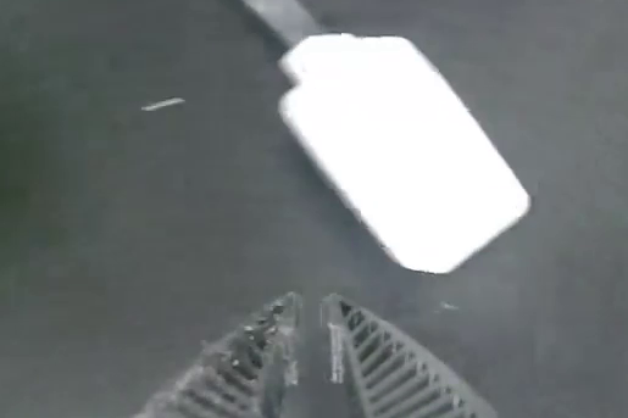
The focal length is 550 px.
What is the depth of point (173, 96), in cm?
13.6
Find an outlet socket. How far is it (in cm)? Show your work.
Pixel: (404, 150)
Edges: (334, 187), (457, 95)
Size in the image = √((457 − 334)² + (187 − 95)²) = 154 px
Real size ≈ 3.9 cm
Distance from the camera = focal length × real size ÷ size in the image = 550 × 3.9 ÷ 154 = 13.9 cm
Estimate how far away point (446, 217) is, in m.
0.136
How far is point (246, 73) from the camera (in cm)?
13.7
